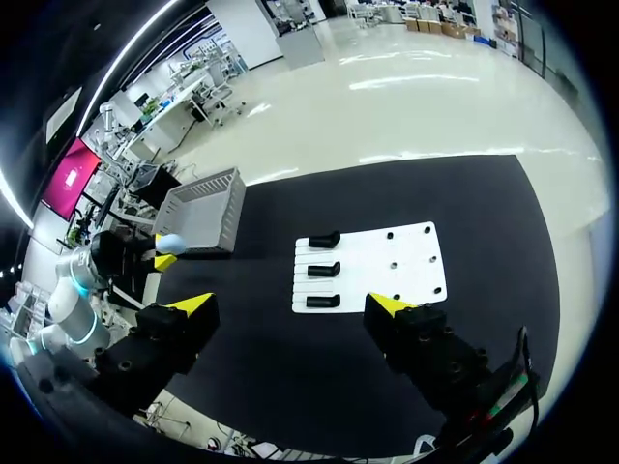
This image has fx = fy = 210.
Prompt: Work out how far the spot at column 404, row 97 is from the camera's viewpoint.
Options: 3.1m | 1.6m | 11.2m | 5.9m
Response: 1.6m

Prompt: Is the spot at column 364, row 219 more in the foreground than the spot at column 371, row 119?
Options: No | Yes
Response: Yes

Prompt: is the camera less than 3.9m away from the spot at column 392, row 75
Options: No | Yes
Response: Yes

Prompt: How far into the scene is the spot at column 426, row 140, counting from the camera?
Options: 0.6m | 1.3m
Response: 1.3m

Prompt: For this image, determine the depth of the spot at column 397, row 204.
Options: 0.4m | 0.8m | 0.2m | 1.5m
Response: 0.4m

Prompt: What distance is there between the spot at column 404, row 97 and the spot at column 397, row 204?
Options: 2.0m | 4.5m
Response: 2.0m

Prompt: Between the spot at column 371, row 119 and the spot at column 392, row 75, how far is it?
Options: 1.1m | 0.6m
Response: 1.1m

